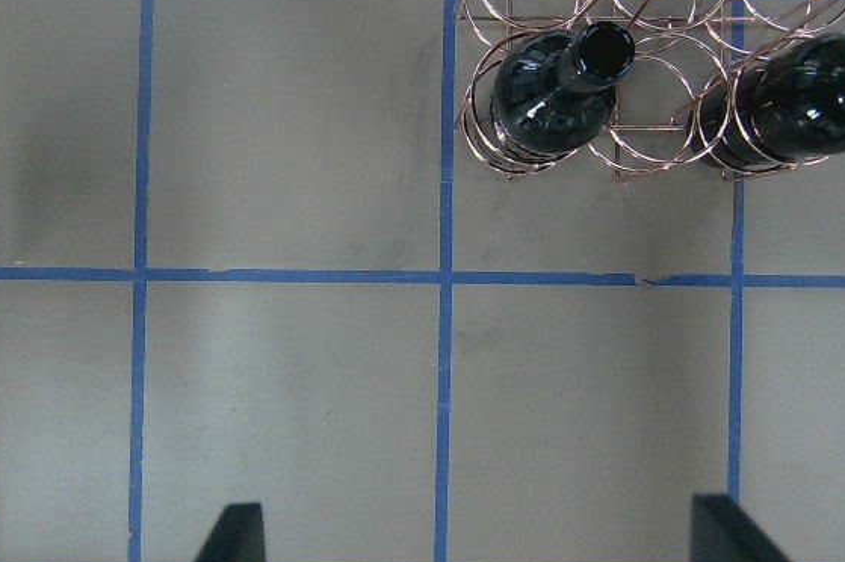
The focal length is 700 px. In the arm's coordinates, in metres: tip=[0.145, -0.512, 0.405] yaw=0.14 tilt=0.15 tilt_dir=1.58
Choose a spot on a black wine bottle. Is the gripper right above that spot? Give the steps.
Black wine bottle: at (554, 97)
Going straight down, the gripper lands at: (428, 357)
Offset right in the image ≈ 0.064 m
Offset up in the image ≈ 0.156 m
Image right, in the arm's axes = (cos(yaw), sin(yaw)) = (cos(0.14), sin(0.14)) = (0.990, 0.140)
Image up, in the arm's axes = (-sin(yaw), cos(yaw)) = (-0.140, 0.990)
Move = offset right × image right + offset up × image up = 0.064 × (0.990, 0.140) + 0.156 × (-0.140, 0.990) = (0.042, 0.163) m
New position = tip + move = (0.145, -0.512) + (0.042, 0.163) = (0.187, -0.349) m
Distance to move = √(0.042² + 0.163²) = 0.168 m
Lined up (within 0.02 m)? 0.168 ≥ 0.02, so no
